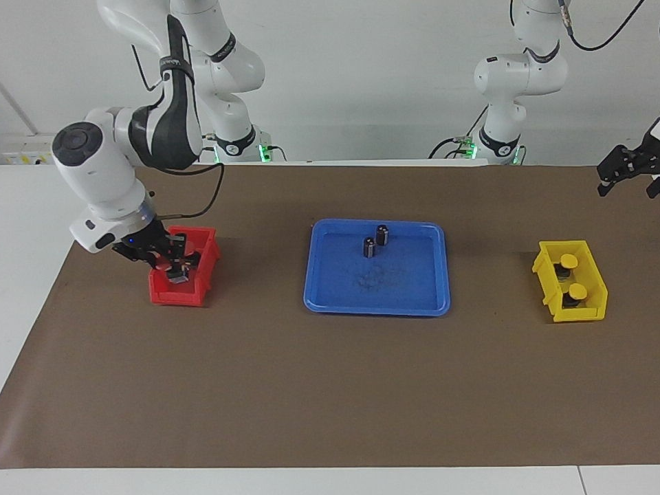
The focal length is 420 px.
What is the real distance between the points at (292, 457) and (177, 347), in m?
0.34
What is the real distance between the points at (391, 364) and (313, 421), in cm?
19.7
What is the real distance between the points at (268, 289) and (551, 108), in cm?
152.4
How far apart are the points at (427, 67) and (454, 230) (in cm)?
88.1
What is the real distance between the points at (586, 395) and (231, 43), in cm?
114.0
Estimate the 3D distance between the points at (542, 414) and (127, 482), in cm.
79.2
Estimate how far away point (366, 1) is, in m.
1.47
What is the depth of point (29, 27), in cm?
148.4
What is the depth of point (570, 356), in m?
0.91
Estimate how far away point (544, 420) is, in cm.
83.7
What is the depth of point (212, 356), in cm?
90.1
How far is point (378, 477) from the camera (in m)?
0.77
